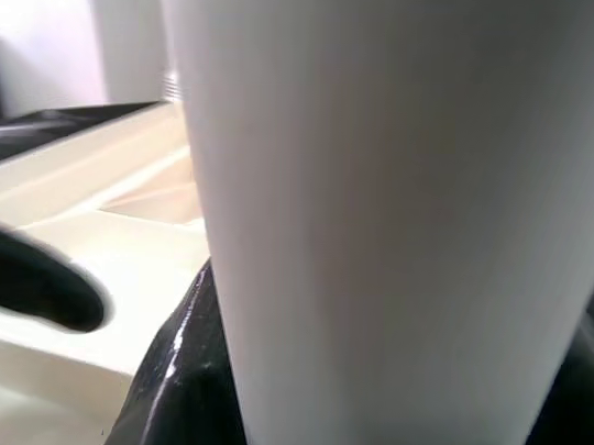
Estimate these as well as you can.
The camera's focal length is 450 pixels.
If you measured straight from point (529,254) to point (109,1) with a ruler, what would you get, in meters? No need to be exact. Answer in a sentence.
distance from point (529,254) to point (109,1) is roughly 0.97 meters
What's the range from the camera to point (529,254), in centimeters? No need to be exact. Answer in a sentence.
Point (529,254) sits 5 centimeters from the camera.
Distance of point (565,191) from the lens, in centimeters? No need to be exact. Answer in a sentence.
The camera sees point (565,191) at a depth of 5 centimeters.
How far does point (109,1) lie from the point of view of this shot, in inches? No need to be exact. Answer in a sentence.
Measured from the camera, point (109,1) is 33 inches away.
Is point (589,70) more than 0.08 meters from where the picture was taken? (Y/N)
N.
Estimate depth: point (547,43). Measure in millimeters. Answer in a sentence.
Point (547,43) has a depth from the camera of 40 millimeters.
